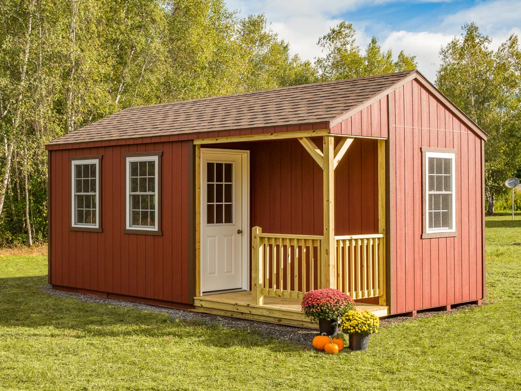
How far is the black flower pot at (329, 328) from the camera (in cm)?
734.0
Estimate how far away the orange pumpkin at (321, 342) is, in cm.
701.2
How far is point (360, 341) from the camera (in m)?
6.980
